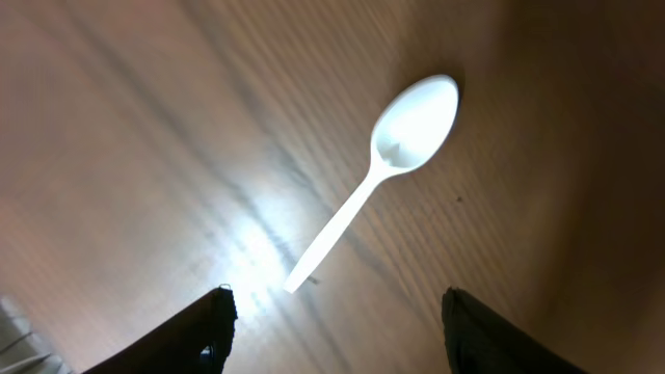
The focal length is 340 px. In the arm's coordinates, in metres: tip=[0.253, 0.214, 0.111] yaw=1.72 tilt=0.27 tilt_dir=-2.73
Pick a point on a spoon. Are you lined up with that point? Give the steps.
Spoon: at (411, 128)
Spot straight below the gripper: (347, 203)
Gap right in the picture ≈ 0.036 m
Gap up in the picture ≈ 0.048 m
Picture right, in the arm's axes = (cos(yaw), sin(yaw)) = (cos(1.72), sin(1.72)) = (-0.149, 0.989)
Picture up, in the arm's axes = (-sin(yaw), cos(yaw)) = (-0.989, -0.149)
Move = gap right · picture right + gap up · picture up = 0.036 · (-0.149, 0.989) + 0.048 · (-0.989, -0.149) = (-0.053, 0.028) m
Target = tip + move = (0.253, 0.214) + (-0.053, 0.028) = (0.200, 0.242) m
Distance to move = √((-0.053)² + 0.028²) = 0.060 m
Lined up (within 0.02 m)? 0.060 ≥ 0.02, so no
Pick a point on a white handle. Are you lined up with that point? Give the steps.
White handle: at (330, 233)
Spot straight below the gripper: (347, 203)
Gap right in the picture ≈ -0.011 m
Gap up in the picture ≈ -0.021 m
Picture right, in the arm's axes = (cos(yaw), sin(yaw)) = (cos(1.72), sin(1.72)) = (-0.149, 0.989)
Picture up, in the arm's axes = (-sin(yaw), cos(yaw)) = (-0.989, -0.149)
Move = gap right · picture right + gap up · picture up = -0.011 · (-0.149, 0.989) + (-0.021) · (-0.989, -0.149) = (0.022, -0.008) m
Target = tip + move = (0.253, 0.214) + (0.022, -0.008) = (0.275, 0.206) m
Distance to move = √(0.022² + (-0.008)²) = 0.023 m
Lined up (within 0.02 m)? 0.023 ≥ 0.02, so no
